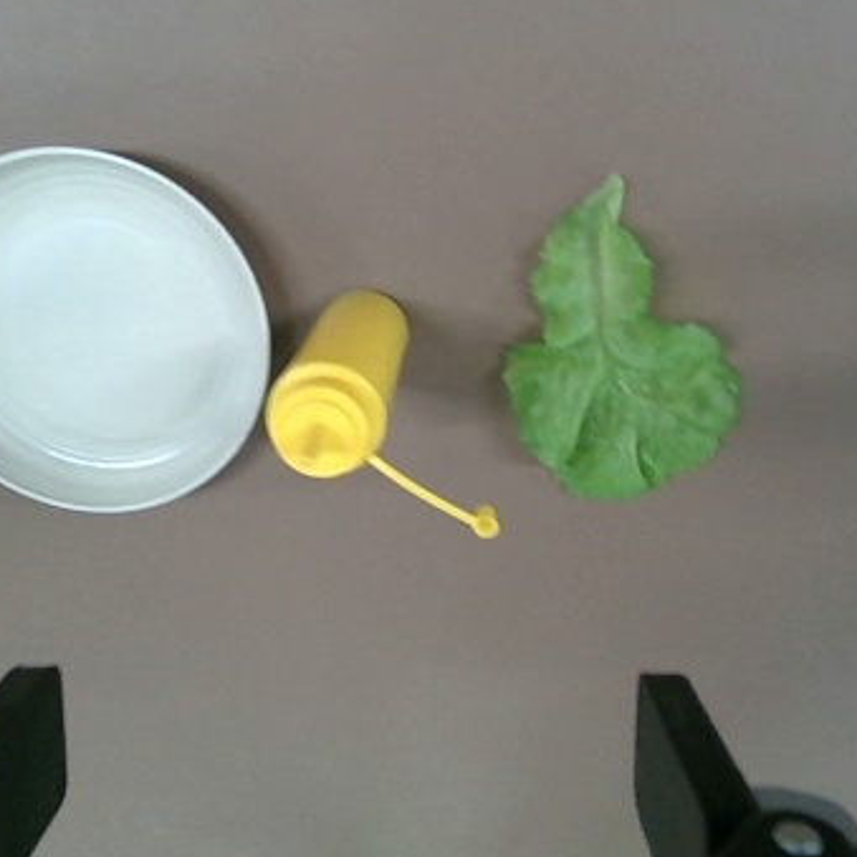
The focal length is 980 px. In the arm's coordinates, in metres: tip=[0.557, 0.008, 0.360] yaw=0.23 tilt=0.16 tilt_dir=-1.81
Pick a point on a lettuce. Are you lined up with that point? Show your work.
Lettuce: at (620, 367)
Going straight down, the gripper lands at: (444, 277)
Gap right in the image ≈ 0.091 m
Gap up in the image ≈ -0.046 m
Image right, in the arm's axes = (cos(yaw), sin(yaw)) = (cos(0.23), sin(0.23)) = (0.974, 0.228)
Image up, in the arm's axes = (-sin(yaw), cos(yaw)) = (-0.228, 0.974)
Move = gap right × image right + gap up × image up = 0.091 × (0.974, 0.228) + (-0.046) × (-0.228, 0.974) = (0.099, -0.024) m
New position = tip + move = (0.557, 0.008) + (0.099, -0.024) = (0.656, -0.016) m
Length of the move = √(0.099² + (-0.024)²) = 0.102 m
Lined up (within 0.02 m)? 0.102 ≥ 0.02, so no
